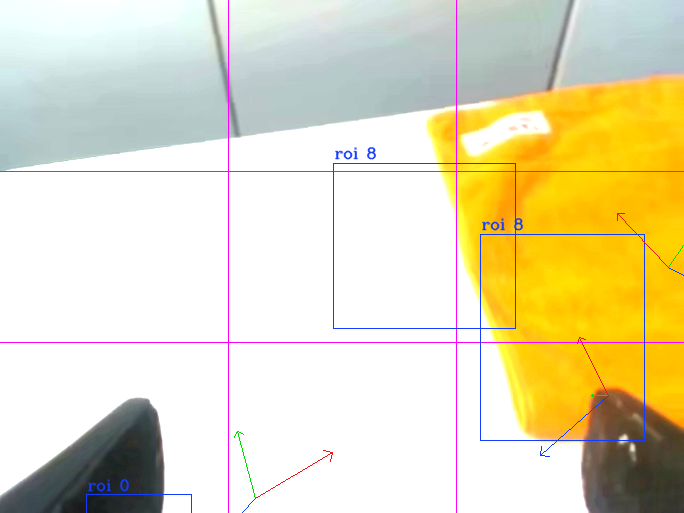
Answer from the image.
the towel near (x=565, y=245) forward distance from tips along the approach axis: 27.4 centimeters
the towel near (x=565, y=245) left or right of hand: Right
